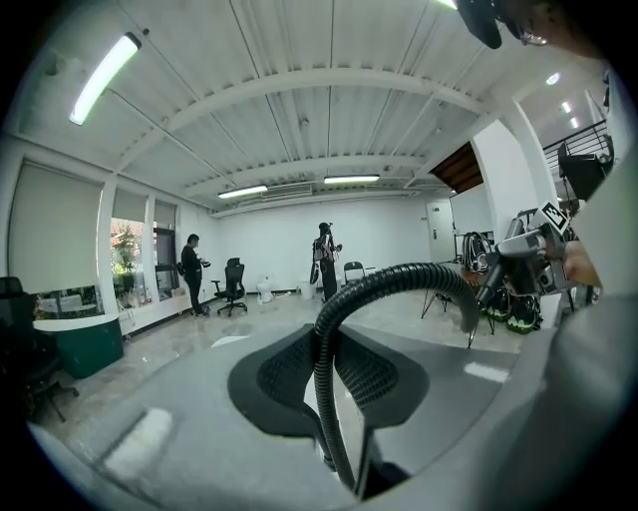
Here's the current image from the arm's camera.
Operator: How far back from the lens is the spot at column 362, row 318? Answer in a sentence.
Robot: The distance from the camera to the spot at column 362, row 318 comes out to 2.18m.
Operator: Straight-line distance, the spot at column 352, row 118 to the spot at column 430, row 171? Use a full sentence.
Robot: The segment joining the spot at column 352, row 118 and the spot at column 430, row 171 has a length of 2.38m.
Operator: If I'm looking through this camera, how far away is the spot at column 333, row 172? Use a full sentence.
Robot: Measured from the camera, the spot at column 333, row 172 is 3.19m away.
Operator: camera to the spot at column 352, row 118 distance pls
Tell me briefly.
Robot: The depth of the spot at column 352, row 118 is 1.63m.
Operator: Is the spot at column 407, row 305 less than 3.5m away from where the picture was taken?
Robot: Yep.
